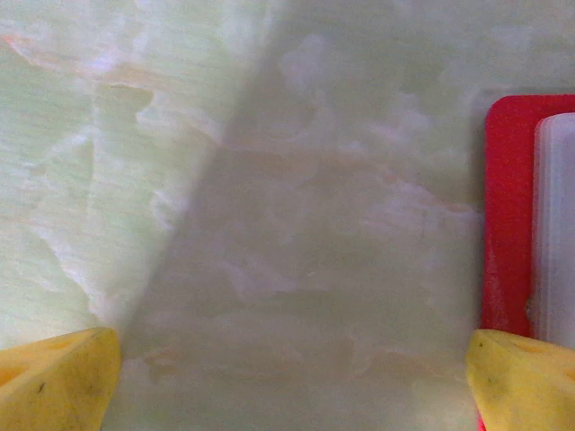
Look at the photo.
**Question:** What's the camera's distance to point [436, 125]?
**Answer:** 3.7 inches

**Question:** How much distance separates the camera from point [408, 98]?
**Answer:** 3.7 inches

**Question:** Camera distance of point [327, 405]?
**Answer:** 3.8 inches

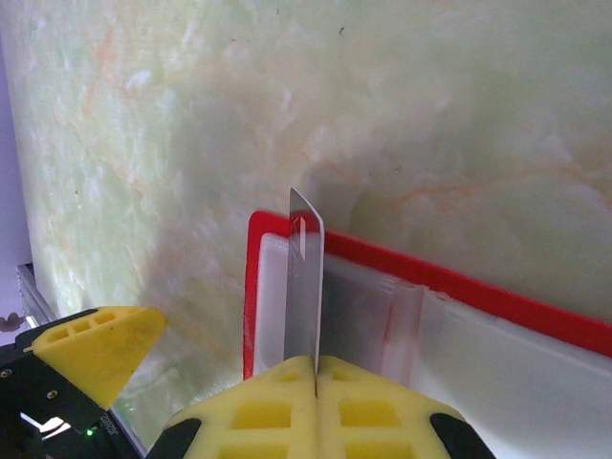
**Question:** What's the camera's distance to point [360, 225]?
**Answer:** 4.5 inches

**Question:** How much distance separates the camera from point [227, 76]?
**Answer:** 5.7 inches

**Question:** Camera distance of point [106, 397]?
**Answer:** 8.2 inches

